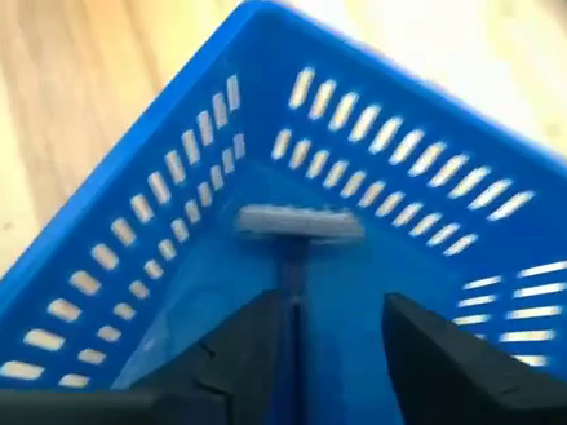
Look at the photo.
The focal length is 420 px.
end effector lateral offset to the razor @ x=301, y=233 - left: 1.0 centimetres
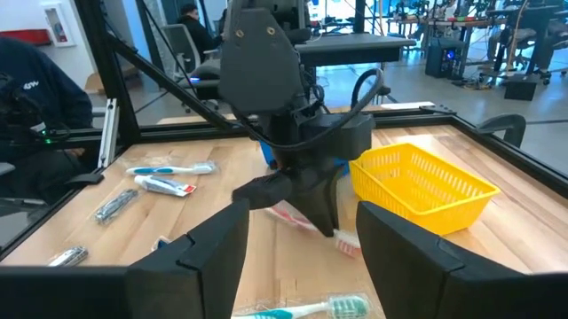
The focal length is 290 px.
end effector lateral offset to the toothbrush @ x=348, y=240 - right: 6.7 centimetres
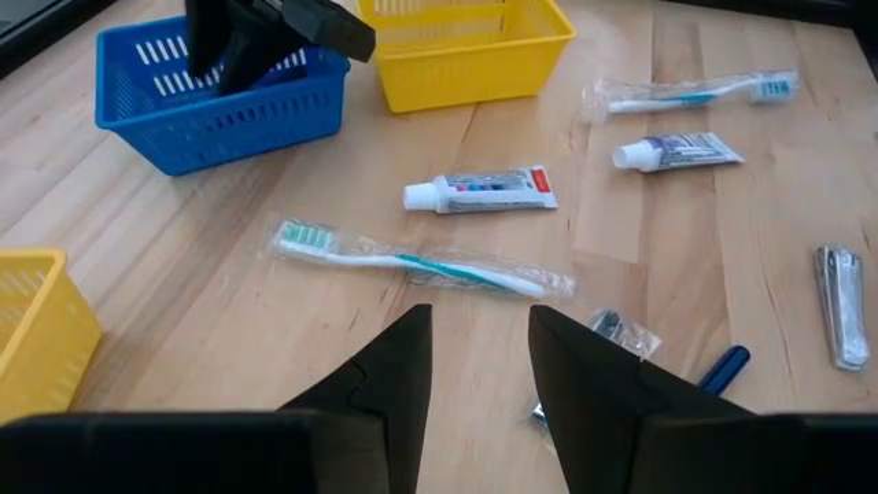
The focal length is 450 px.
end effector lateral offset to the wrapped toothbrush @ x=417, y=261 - left: 2.5 centimetres
